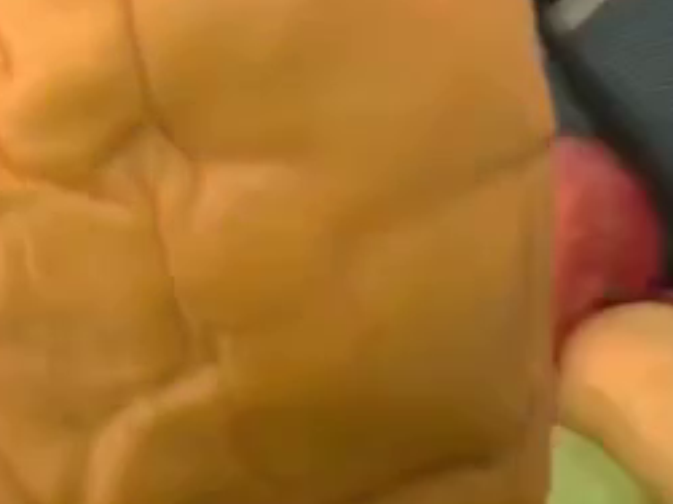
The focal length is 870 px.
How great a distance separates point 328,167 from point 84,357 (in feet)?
0.064

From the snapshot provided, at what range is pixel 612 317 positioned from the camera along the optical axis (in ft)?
0.922

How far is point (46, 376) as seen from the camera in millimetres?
54

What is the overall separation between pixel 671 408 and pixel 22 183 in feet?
0.773

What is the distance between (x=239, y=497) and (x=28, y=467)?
15 millimetres

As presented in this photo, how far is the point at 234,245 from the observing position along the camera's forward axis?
0.054 m

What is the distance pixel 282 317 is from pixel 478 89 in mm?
19

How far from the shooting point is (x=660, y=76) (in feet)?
1.392

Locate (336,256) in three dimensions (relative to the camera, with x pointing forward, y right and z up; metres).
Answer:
(0.056, 0.000, 0.000)

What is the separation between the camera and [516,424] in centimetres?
6.4

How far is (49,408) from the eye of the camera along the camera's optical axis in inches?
2.15

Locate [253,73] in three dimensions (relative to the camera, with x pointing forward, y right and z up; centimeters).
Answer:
(5.3, -0.5, 1.1)

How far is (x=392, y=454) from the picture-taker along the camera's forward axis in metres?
0.060

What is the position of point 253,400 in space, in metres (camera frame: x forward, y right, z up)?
(0.055, -0.005, -0.009)

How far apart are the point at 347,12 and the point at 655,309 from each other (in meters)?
0.246

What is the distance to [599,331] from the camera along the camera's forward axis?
0.278 metres

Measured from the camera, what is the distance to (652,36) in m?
0.439

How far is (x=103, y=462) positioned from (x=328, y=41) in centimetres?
3.0
